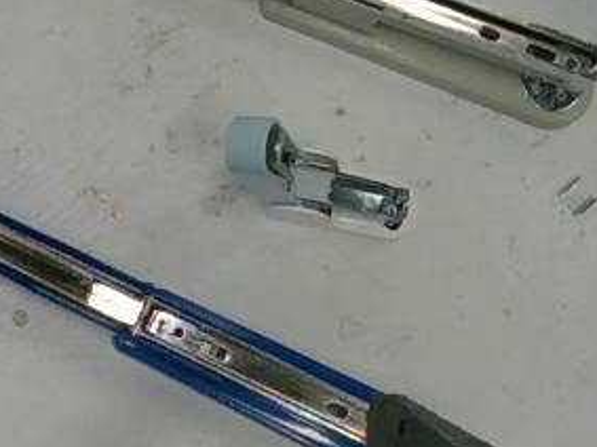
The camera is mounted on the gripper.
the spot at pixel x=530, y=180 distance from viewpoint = 439 millimetres.
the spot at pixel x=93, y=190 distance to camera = 387 millimetres.
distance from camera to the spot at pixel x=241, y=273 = 399 millimetres.
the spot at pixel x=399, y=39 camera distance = 421 millimetres.
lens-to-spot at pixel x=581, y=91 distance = 437 millimetres.
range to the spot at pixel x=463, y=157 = 432 millimetres.
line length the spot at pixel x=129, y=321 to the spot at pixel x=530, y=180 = 195 millimetres.
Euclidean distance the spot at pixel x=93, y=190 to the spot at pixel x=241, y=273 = 73 millimetres.
